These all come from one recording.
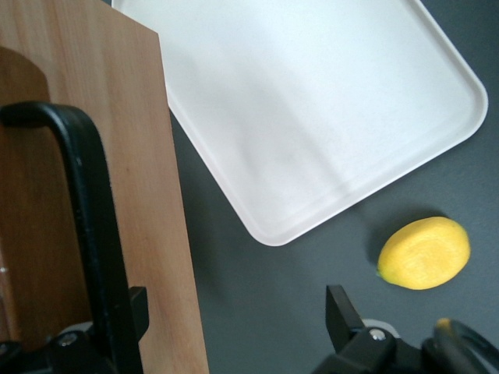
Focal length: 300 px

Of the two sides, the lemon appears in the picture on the right.
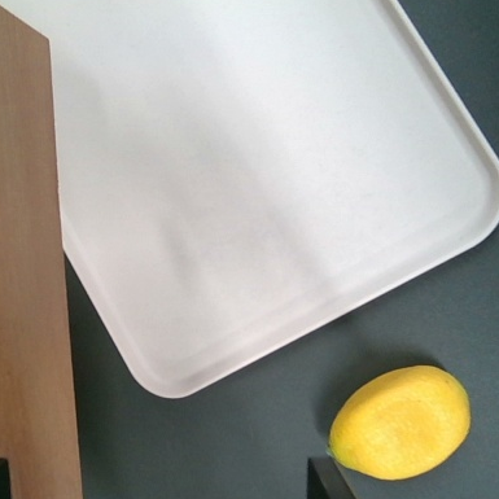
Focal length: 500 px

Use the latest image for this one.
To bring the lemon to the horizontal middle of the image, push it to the left.
